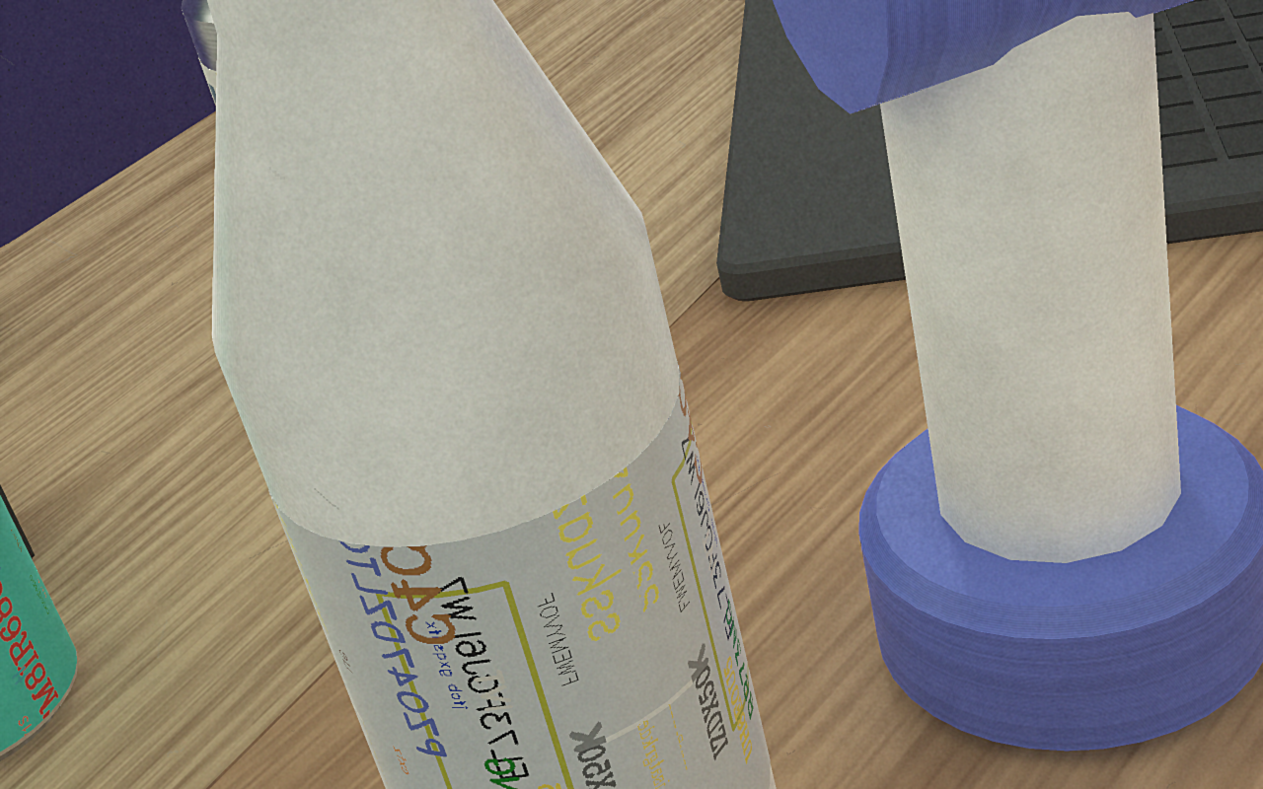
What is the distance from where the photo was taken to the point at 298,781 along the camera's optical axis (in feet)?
1.203

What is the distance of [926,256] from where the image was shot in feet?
0.980

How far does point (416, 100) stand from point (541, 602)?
6.8 cm

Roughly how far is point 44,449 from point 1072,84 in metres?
0.340

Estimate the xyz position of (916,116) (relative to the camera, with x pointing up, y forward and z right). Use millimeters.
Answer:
(45, 284, 46)

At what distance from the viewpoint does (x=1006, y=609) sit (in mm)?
314

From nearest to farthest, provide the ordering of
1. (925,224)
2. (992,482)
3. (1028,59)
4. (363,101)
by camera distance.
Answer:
(363,101) < (1028,59) < (925,224) < (992,482)

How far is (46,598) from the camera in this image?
0.400 m

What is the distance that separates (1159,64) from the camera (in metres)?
0.538

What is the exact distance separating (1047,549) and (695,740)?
0.094 metres

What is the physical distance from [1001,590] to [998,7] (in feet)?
0.362

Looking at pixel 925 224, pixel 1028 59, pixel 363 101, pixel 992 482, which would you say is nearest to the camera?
pixel 363 101

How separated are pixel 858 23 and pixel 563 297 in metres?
0.075

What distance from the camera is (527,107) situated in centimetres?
21.7

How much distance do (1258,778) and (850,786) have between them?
0.073 m

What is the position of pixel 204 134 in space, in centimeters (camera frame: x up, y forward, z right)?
(10.2, 69.6, -16.8)

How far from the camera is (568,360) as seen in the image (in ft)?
0.718

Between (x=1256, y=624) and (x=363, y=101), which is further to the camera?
(x=1256, y=624)

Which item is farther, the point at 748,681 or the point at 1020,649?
the point at 1020,649

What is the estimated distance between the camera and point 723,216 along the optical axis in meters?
0.518

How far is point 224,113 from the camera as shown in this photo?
21.6cm

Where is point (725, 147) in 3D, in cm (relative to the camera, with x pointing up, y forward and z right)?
(8.1, 58.3, 3.1)

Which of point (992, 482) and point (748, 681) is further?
point (992, 482)
